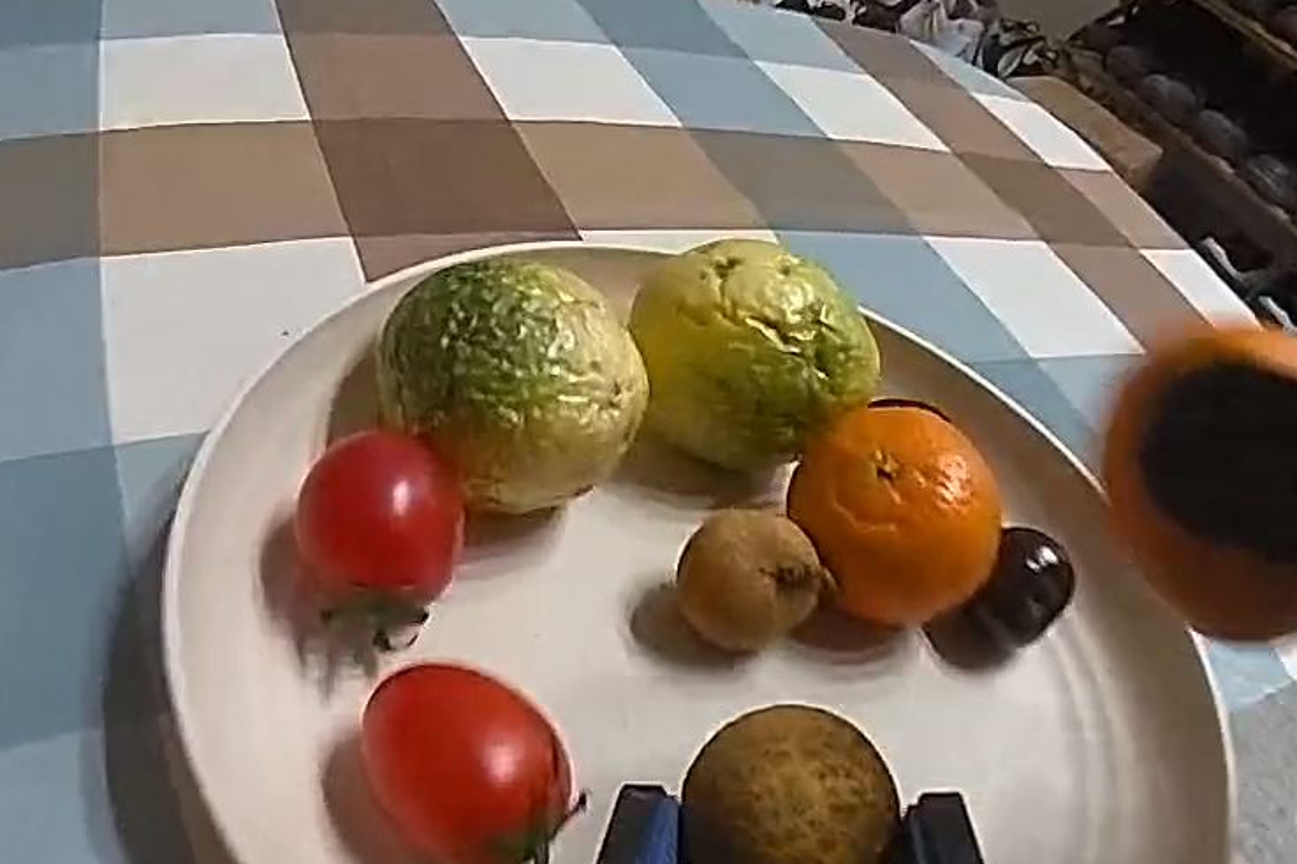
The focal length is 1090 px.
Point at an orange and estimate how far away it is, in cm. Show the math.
Position in the image: (891, 497)
Opposite edges: (843, 415), (957, 608)
Size in pixels = √((957 - 843)² + (608 - 415)²) = 224 px
Real size ≈ 4.3 cm
Distance = focal length · real size / size in pixels = 1090 · 4.3 / 224 = 20.9 cm
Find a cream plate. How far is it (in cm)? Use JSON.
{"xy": [1086, 752], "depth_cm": 21.9}
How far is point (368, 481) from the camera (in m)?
0.164
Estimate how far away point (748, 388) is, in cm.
21.1
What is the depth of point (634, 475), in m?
0.227
